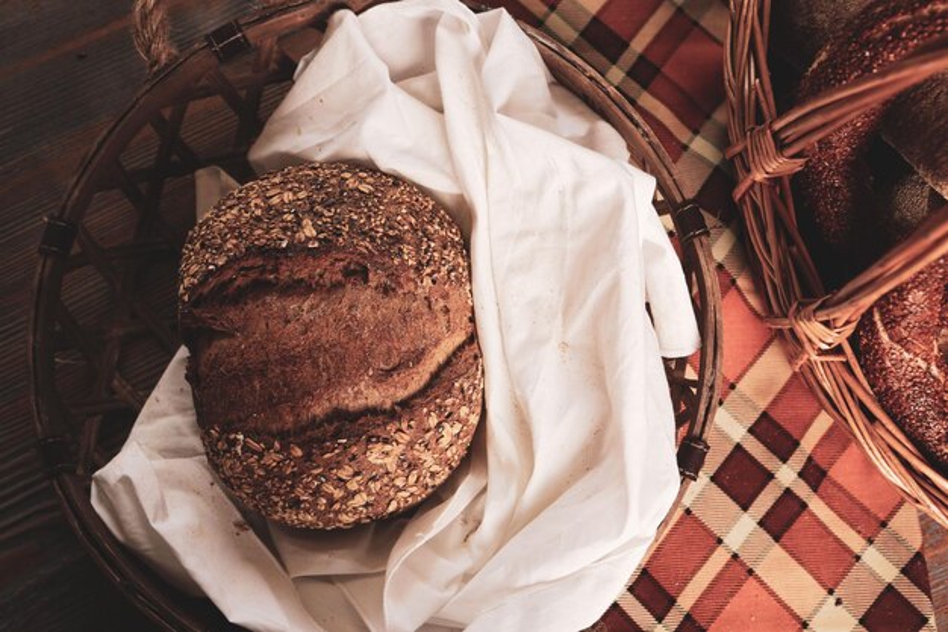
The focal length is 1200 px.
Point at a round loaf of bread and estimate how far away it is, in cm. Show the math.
Location: (330, 343)
Edges: (309, 164), (352, 525)
Size in the image = √((352 - 309)² + (525 - 164)²) = 364 px
True size ≈ 20.5 cm
Depth = focal length · true size / size in the image = 1200 · 20.5 / 364 = 67.6 cm
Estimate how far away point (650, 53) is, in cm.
86.2
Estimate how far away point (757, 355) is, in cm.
84.7
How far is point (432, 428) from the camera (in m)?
0.684
